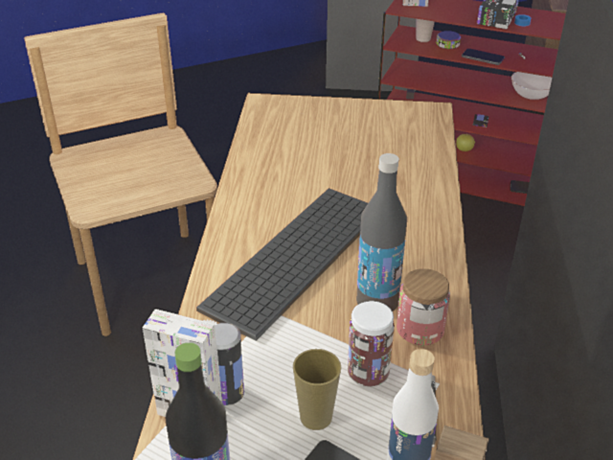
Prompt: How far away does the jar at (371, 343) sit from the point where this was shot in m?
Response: about 1.21 m

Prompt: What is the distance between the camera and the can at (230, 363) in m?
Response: about 1.18 m

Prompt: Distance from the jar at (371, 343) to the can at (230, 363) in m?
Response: about 0.21 m

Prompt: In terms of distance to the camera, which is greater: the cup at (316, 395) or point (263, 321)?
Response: point (263, 321)

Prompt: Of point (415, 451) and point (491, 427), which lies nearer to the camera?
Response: point (415, 451)

